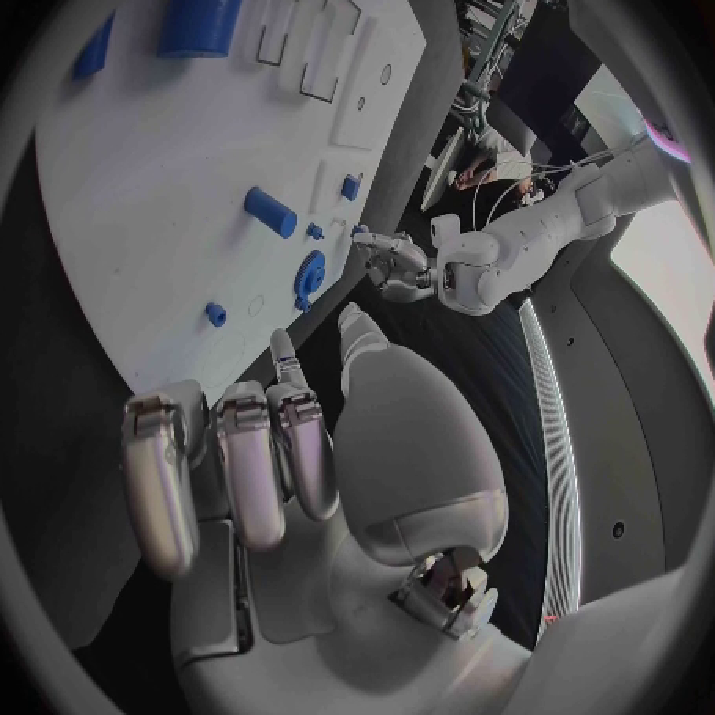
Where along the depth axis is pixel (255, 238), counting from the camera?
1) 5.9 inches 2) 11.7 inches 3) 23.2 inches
1
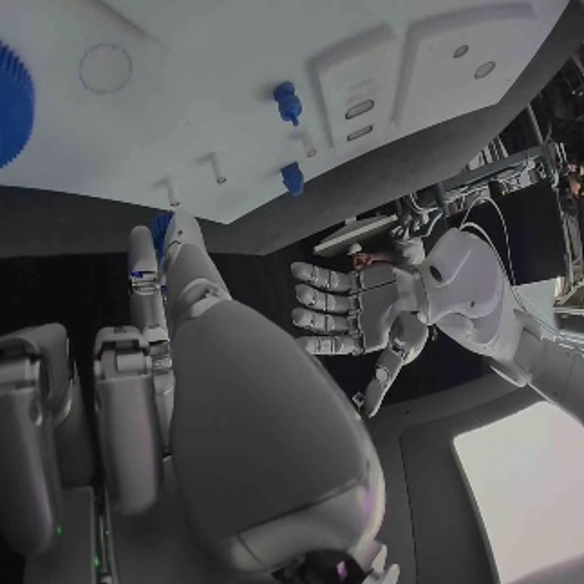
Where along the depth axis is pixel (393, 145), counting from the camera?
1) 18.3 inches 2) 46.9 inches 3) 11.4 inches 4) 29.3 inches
3
